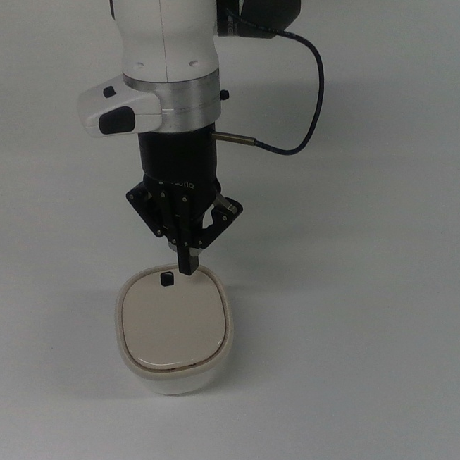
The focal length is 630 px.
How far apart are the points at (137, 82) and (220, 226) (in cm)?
16.4
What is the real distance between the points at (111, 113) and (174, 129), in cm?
6.0
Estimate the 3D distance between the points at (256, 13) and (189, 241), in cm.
23.6
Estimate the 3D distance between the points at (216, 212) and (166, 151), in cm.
8.7
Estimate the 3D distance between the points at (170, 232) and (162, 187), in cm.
5.3
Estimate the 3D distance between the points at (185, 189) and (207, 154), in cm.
4.8
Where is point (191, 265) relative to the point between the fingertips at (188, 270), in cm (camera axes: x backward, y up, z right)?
1.6, 0.6, 0.5
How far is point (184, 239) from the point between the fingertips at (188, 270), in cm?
5.1
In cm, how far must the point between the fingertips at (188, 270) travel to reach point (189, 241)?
5.1
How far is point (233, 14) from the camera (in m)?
0.592
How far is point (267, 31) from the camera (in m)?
0.620
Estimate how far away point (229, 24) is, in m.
0.603
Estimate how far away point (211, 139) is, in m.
0.593
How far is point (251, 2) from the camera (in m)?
0.583
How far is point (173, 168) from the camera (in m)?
0.584
